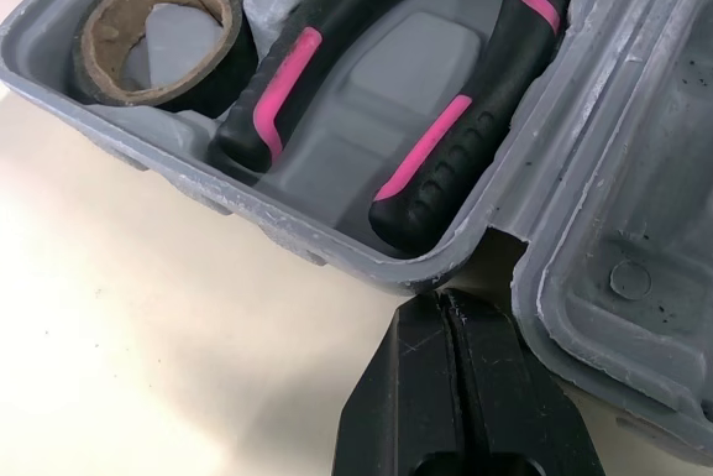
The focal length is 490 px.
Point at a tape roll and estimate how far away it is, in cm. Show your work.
Position in the image: (111, 29)
Opposite edges: (77, 29), (254, 50)
Span in pixels = √((254 - 77)² + (50 - 29)²) = 178 px
True span ≈ 4.2 cm
Distance = focal length · true span / span in pixels = 490 · 4.2 / 178 = 11.6 cm
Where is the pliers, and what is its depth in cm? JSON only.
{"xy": [415, 207], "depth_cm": 8.5}
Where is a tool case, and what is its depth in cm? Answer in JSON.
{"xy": [638, 176], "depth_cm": 9.7}
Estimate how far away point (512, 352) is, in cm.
7.1
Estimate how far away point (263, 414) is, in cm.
9.7
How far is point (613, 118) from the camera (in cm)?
8.4
